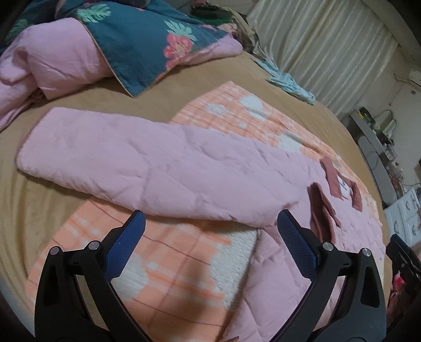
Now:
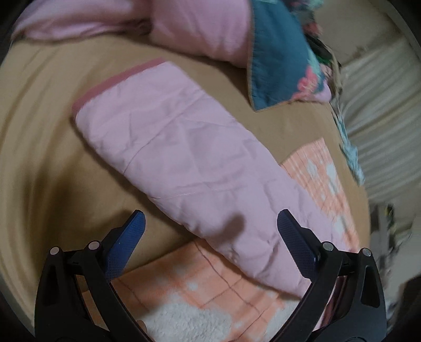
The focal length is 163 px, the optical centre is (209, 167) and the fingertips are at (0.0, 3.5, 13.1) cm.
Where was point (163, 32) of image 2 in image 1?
[49, 90]
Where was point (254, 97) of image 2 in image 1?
[128, 88]
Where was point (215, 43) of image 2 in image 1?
[81, 73]
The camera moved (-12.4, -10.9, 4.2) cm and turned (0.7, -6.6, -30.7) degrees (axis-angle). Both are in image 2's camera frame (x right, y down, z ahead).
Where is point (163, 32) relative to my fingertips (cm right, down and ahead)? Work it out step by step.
Match in image 1: (49, 90)
Lens distortion: too large to triangulate
Depth ~ 18.5 cm
Right of the camera ~ -7.5 cm
Down from the camera ~ -21.7 cm
From the fingertips = (right, down, depth) - fingertips = (-7.5, -21.7, 18.5) - (0.0, 3.5, 13.1) = (-7.5, -25.2, 5.4) cm
Would closing now pinch that exact spot? no
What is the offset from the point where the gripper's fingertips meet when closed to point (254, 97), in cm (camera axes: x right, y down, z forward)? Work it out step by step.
Match in image 1: (128, 88)
Lens distortion: too large to triangulate
Depth ~ 29.9 cm
Right of the camera ~ 9.0 cm
Down from the camera ~ -14.2 cm
From the fingertips = (right, down, depth) - fingertips = (9.0, -14.2, 29.9) - (0.0, 3.5, 13.1) = (9.0, -17.7, 16.8) cm
Would closing now pinch that exact spot? no
